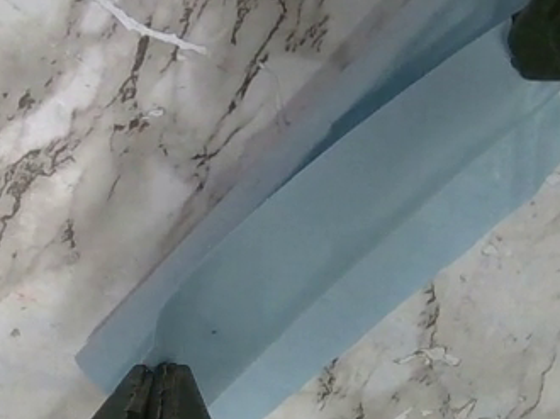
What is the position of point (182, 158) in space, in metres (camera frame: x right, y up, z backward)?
(-0.026, 0.013, -0.178)

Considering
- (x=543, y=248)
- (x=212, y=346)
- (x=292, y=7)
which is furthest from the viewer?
(x=543, y=248)

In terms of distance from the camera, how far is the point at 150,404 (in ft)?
0.364

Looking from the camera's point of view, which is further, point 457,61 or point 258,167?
point 258,167

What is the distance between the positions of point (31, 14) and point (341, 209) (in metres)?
0.090

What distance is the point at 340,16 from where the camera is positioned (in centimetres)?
17.8

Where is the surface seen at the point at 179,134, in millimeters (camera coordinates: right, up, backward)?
(-27, 19, -176)

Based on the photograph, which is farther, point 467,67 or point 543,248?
point 543,248

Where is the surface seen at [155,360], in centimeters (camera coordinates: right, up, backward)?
(-2.9, -3.5, -15.2)

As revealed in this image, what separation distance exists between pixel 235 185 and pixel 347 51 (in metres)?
0.044

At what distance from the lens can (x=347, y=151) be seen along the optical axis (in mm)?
156

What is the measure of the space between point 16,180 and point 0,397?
64mm

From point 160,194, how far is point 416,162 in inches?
2.58

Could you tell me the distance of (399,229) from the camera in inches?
6.74

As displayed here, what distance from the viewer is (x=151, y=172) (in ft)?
0.580

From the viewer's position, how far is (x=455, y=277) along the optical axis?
0.643ft

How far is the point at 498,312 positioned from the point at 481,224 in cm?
2.8

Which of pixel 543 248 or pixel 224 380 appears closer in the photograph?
pixel 224 380

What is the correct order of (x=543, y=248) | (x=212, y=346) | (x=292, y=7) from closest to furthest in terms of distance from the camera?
1. (x=212, y=346)
2. (x=292, y=7)
3. (x=543, y=248)

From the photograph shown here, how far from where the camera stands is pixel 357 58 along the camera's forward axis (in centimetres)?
18.0

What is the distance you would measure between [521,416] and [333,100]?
4.46 inches

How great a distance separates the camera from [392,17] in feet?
0.592

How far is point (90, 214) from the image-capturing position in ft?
0.577
